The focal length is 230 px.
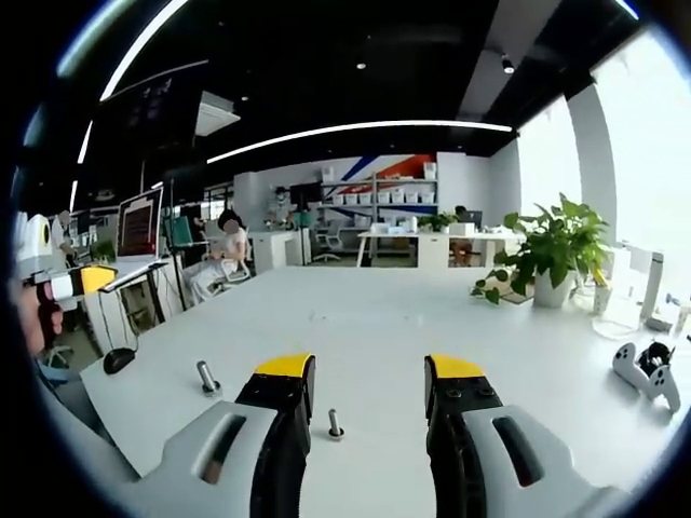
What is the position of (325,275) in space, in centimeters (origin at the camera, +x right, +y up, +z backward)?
(-16.9, -8.6, -104.7)

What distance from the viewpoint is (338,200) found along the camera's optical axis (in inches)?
180.31

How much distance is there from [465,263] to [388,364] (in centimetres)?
300.1

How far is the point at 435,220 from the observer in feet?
9.541

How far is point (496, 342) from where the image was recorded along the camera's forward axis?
1.386ft

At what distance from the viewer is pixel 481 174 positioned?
4051mm

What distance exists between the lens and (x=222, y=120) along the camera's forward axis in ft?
8.138

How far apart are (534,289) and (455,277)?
1.290 feet

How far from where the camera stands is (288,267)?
1.258 m

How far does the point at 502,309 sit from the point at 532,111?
364.0 cm

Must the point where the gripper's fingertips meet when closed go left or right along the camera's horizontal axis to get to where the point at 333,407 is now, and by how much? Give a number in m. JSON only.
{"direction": "left", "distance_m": 0.055}

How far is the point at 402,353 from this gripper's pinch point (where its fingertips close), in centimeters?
34.2

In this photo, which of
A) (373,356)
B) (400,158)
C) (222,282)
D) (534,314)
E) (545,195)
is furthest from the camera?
(400,158)

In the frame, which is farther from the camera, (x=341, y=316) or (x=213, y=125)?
(x=213, y=125)

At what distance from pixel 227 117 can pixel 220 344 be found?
3.447 m

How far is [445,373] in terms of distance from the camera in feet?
0.273

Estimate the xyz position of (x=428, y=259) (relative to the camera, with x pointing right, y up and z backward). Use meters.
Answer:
(0.801, -0.029, -2.702)

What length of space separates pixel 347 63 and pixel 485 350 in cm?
344.8

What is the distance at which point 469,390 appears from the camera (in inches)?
2.77

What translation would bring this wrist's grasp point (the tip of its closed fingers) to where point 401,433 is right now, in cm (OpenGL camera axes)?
(4.0, -17.8, -10.5)

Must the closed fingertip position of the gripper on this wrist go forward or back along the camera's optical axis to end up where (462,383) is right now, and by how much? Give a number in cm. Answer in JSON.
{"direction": "back", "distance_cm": 5.3}

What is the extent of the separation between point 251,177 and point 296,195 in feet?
4.669

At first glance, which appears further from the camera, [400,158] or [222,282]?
[400,158]

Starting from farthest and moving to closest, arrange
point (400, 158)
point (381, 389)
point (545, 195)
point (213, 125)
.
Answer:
1. point (400, 158)
2. point (213, 125)
3. point (545, 195)
4. point (381, 389)

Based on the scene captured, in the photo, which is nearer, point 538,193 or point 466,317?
point 466,317

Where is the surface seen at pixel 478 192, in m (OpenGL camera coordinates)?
(2.378, 1.318, -4.101)

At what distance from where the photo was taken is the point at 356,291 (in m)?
0.824
